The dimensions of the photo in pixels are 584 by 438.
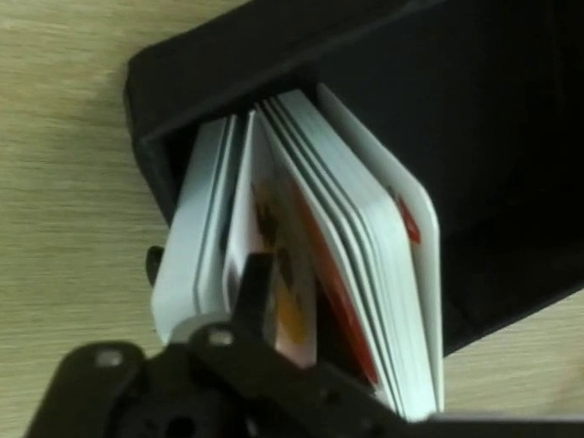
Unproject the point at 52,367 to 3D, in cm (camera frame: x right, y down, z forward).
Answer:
(-10.4, 6.4, 28.4)

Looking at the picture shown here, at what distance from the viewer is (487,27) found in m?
0.243

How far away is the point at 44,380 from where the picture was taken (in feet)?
0.938

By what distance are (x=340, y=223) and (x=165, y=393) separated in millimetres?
61

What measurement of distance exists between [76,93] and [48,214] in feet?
0.166

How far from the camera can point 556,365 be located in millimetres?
376

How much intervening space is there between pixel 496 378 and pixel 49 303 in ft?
0.817

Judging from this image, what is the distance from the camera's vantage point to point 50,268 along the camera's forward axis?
0.258 metres

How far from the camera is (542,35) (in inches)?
9.82

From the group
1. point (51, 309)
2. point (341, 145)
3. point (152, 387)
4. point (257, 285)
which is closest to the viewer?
point (152, 387)

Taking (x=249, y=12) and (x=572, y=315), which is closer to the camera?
(x=249, y=12)

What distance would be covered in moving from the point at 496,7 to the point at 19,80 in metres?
0.176

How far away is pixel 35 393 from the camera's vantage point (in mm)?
288

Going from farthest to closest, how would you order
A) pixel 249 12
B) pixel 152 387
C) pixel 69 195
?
pixel 69 195 → pixel 249 12 → pixel 152 387

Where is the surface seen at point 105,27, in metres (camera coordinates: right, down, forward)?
(-0.062, -0.064, 0.213)

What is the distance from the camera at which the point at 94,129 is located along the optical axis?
9.10 inches

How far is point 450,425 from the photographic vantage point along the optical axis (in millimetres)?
87

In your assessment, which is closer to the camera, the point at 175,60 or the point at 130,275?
the point at 175,60

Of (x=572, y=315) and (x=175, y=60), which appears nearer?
(x=175, y=60)

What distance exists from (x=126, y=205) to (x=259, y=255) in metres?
0.114

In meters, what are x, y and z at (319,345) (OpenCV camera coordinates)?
(0.008, 0.036, 0.180)

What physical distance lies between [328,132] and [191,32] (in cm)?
6.4

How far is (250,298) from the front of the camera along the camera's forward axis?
0.133 meters
